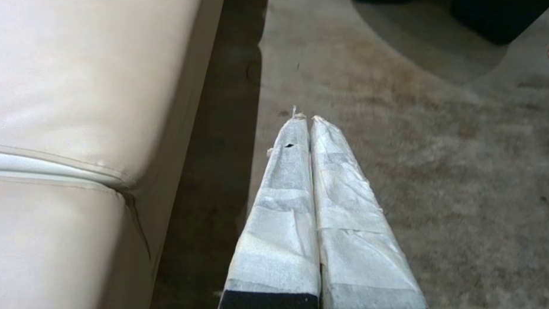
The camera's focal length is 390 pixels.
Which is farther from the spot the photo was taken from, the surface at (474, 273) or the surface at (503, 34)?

Out of the surface at (474, 273) and the surface at (503, 34), the one further from the camera is the surface at (503, 34).

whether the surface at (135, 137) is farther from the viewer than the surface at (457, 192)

no

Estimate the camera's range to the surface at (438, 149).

The z-distance from the camera to the surface at (438, 149) is 99.3 centimetres.

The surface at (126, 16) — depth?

From the lens, the surface at (126, 16) is about 48.1 centimetres away.

